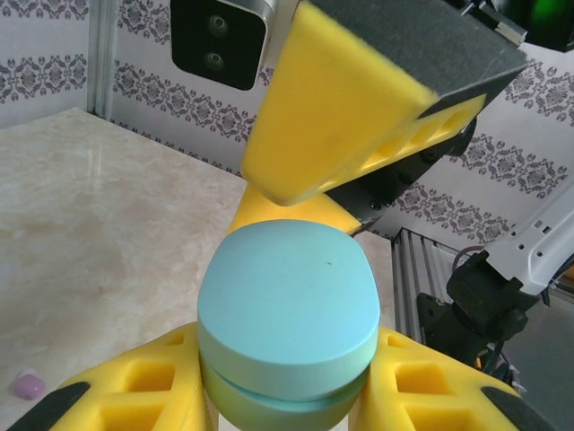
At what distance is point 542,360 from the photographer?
0.54 meters

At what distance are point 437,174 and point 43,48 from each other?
0.76m

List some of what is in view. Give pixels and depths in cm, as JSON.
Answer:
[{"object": "light blue egg-shaped charging case", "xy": [287, 314], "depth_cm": 6.8}, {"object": "small earbud", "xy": [29, 387], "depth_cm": 28.1}]

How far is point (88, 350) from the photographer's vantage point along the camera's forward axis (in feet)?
1.09

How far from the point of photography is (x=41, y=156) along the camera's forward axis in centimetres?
56.0

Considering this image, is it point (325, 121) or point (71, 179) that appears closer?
point (325, 121)

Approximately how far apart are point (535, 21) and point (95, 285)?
43.8 cm

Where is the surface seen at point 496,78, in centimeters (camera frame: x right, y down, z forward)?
(4.8, -3.1, 7.7)

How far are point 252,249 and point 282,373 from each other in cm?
3.1

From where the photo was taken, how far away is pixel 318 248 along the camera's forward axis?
0.276ft

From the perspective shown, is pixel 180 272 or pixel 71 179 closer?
pixel 180 272

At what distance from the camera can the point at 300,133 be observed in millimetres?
75

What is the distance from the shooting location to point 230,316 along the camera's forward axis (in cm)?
6.8

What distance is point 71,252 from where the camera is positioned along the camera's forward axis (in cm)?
42.1

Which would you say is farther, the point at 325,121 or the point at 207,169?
the point at 207,169

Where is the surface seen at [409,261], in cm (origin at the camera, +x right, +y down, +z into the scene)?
(24.0, 8.1, 65.9)

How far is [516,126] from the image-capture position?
62.2cm
